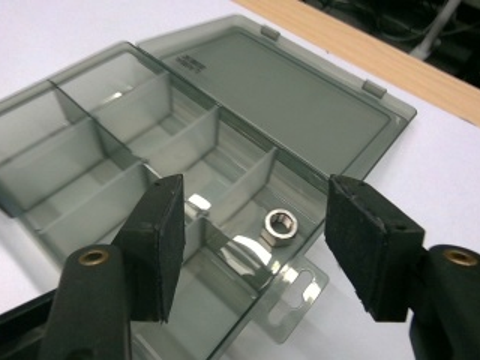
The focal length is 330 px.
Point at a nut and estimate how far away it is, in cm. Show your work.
Position in the image: (279, 231)
Edges: (266, 241), (293, 214)
Size in the image = √((293 − 266)² + (241 − 214)²) = 38 px
Physical size ≈ 2.4 cm
Depth = focal length × physical size / size in the image = 330 × 2.4 / 38 = 20.8 cm
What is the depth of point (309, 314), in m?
0.185
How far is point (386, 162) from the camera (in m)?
0.252
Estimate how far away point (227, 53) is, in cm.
30.5
